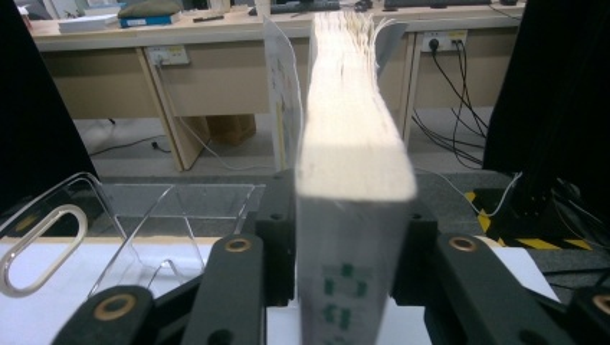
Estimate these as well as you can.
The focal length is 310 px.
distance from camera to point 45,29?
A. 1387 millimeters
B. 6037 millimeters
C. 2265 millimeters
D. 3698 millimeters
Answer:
A
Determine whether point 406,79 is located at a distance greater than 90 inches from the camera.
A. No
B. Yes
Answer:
A
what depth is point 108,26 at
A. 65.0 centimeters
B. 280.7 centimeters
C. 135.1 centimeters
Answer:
C
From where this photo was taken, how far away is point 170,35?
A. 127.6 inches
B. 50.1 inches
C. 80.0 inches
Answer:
B
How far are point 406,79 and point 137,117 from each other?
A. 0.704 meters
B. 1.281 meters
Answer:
B
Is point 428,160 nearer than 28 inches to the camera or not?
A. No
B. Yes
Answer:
A
